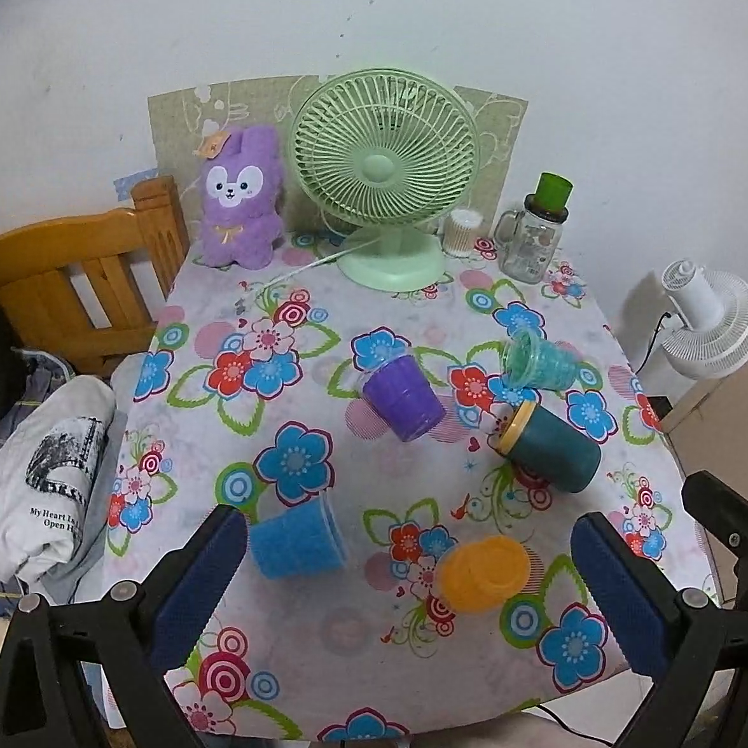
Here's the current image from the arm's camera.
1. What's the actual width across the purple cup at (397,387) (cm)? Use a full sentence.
To grasp the purple cup at (397,387), the gripper must open about 6 cm.
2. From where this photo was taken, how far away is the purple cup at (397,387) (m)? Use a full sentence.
In camera coordinates, the purple cup at (397,387) has a depth of 0.39 m.
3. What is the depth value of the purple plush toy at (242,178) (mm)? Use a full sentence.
The purple plush toy at (242,178) sits 465 mm from the camera.
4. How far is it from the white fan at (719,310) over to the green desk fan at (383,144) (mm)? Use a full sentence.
The estimated distance from the green desk fan at (383,144) to the white fan at (719,310) is 791 mm.
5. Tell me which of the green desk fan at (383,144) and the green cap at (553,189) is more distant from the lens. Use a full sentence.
Comparing the green desk fan at (383,144) with the green cap at (553,189), the object at greater depth is the green cap.
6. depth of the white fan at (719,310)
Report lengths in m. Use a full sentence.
The white fan at (719,310) lies at roughly 0.65 m from the camera.
